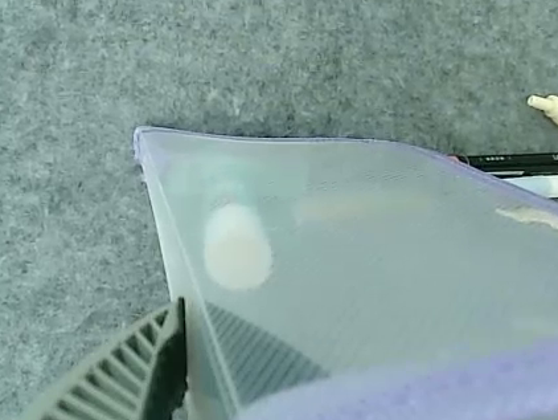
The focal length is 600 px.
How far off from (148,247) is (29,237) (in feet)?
0.146

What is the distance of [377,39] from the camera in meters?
0.250

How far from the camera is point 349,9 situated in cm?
24.7

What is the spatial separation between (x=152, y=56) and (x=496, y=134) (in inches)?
5.80

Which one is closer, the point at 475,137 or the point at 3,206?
the point at 3,206

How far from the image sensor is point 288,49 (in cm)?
24.2

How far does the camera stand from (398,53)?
0.829 feet

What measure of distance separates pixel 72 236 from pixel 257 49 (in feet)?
0.338

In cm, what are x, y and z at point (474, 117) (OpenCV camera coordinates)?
(8.2, -3.9, 26.1)

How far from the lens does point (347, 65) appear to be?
0.813 feet

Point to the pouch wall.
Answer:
(381,261)

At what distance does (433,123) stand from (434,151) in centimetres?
1.2

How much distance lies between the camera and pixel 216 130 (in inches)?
9.29

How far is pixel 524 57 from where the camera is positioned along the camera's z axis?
0.264 metres

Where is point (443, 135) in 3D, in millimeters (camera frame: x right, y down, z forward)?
(69, -31, 258)

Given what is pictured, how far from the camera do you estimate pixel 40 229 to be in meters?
0.220
